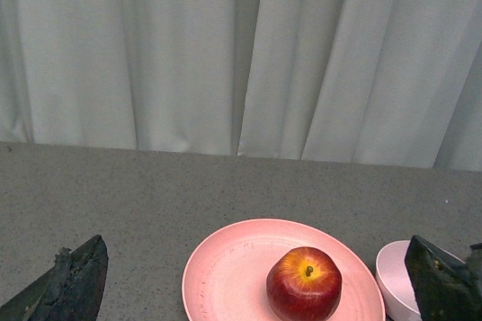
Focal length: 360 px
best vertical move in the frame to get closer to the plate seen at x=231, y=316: down
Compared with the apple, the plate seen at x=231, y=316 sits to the left in the photo.
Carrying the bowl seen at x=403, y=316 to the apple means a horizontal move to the left in the frame.
